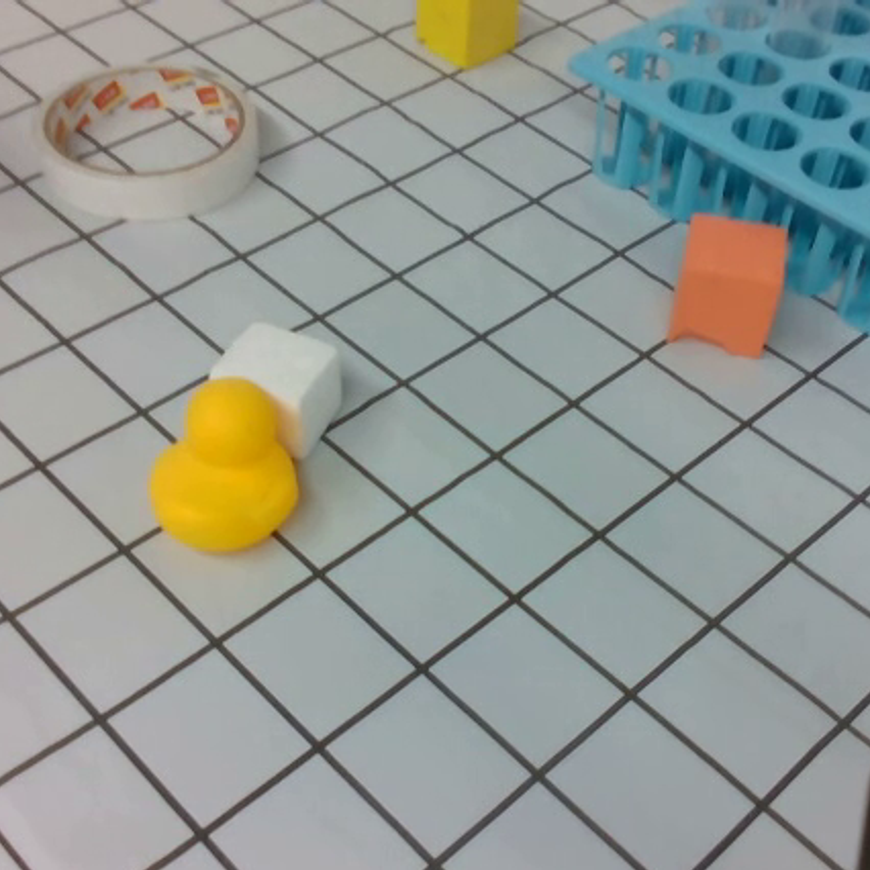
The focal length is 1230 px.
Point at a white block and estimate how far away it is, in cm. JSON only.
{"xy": [278, 378], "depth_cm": 41.2}
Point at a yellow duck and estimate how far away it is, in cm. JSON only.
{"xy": [223, 472], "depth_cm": 38.7}
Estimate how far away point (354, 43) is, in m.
0.627
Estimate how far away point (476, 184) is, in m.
0.553
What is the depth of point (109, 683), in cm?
36.0
